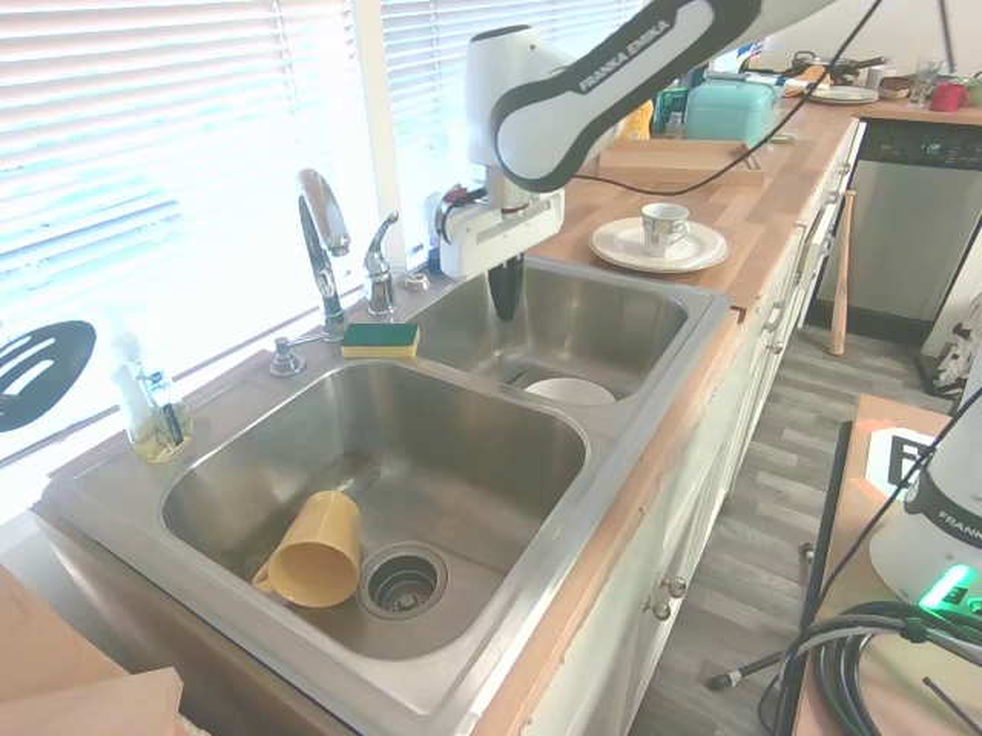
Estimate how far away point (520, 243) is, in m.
0.766
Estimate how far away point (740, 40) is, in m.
0.484
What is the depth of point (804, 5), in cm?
47.4
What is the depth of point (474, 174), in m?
0.694
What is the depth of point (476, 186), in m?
0.701
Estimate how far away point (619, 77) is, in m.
0.505
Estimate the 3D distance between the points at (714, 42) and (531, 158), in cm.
17.2
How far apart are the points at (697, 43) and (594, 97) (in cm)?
8.8
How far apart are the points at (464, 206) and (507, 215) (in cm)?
5.8
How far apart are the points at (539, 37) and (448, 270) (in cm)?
26.2
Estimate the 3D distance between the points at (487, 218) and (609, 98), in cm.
22.1
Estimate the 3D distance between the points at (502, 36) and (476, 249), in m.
0.221
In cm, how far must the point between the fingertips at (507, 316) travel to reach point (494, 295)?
4.1
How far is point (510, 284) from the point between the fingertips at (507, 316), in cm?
5.6
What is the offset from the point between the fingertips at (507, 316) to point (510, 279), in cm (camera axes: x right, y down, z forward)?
0.3, -4.5, -4.4
